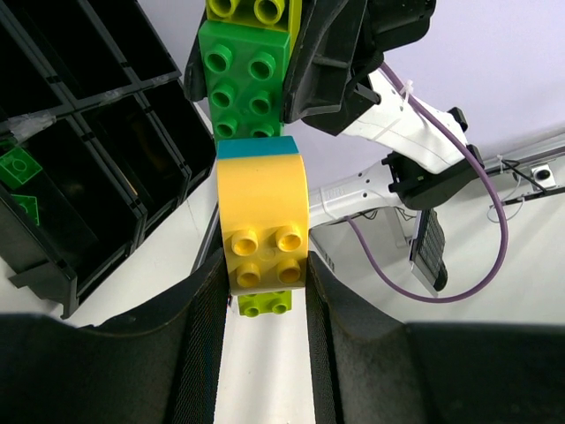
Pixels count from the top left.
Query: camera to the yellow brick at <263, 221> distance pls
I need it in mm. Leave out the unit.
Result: 123
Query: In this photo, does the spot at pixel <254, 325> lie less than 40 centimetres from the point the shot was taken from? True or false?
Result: False.
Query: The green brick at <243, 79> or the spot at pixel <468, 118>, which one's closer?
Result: green brick at <243, 79>
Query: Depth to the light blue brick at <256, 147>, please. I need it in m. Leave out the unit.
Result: 0.133
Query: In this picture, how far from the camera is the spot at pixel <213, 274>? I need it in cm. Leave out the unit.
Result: 11.4
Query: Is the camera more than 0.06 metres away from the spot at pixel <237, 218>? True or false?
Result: True.
